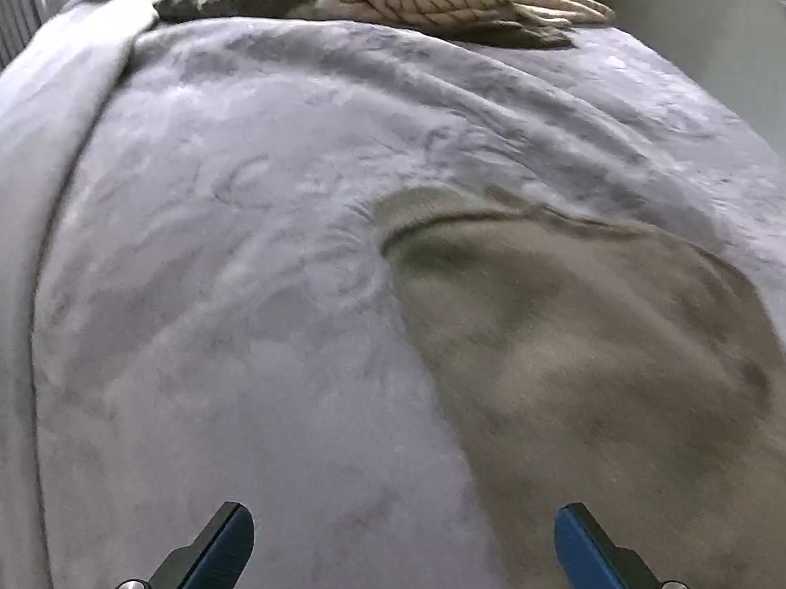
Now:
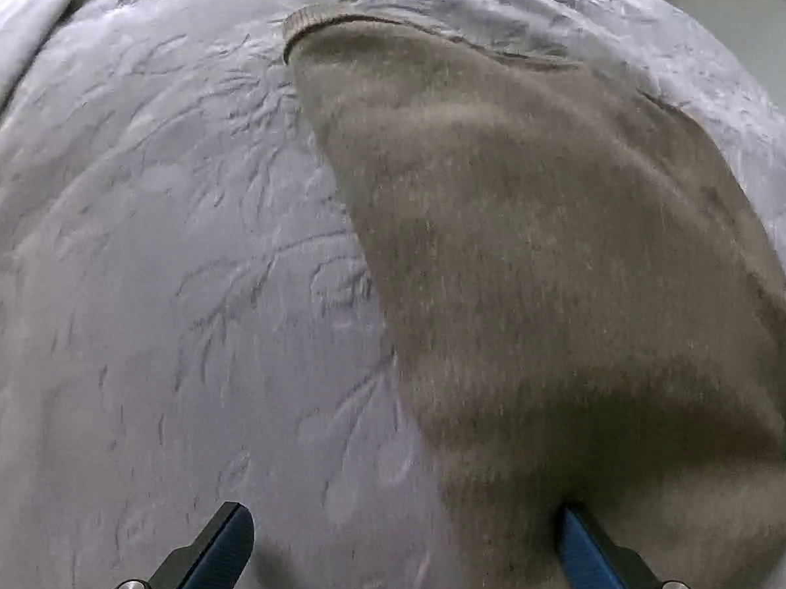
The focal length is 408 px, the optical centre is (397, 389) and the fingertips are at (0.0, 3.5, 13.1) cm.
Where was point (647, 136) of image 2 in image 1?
[705, 313]
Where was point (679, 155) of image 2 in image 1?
[730, 329]
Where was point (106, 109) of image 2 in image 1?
[191, 242]
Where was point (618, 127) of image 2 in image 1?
[682, 309]
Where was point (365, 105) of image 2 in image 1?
[470, 342]
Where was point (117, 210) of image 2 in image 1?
[221, 380]
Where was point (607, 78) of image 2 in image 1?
[675, 245]
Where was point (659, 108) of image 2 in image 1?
[718, 271]
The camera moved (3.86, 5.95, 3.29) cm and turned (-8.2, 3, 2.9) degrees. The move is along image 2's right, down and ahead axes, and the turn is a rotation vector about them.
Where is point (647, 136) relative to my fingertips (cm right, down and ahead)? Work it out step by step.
In image 1: (705, 313)
Lens distortion: too large to triangulate
Estimated depth ≈ 15.6 cm
Right of the camera ≈ 13.4 cm
Down from the camera ≈ -13.6 cm
From the fingertips = (right, down, depth) − fingertips = (13.4, -13.6, 15.6) − (0.0, 3.5, 13.1) = (13.4, -17.1, 2.5) cm
Between the fingers? no
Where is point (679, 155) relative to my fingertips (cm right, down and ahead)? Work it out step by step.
In image 1: (730, 329)
Lens distortion: too large to triangulate
Estimated depth ≈ 15.7 cm
Right of the camera ≈ 15.7 cm
Down from the camera ≈ -13.0 cm
From the fingertips = (right, down, depth) − fingertips = (15.7, -13.0, 15.7) − (0.0, 3.5, 13.1) = (15.7, -16.5, 2.6) cm
Between the fingers? no
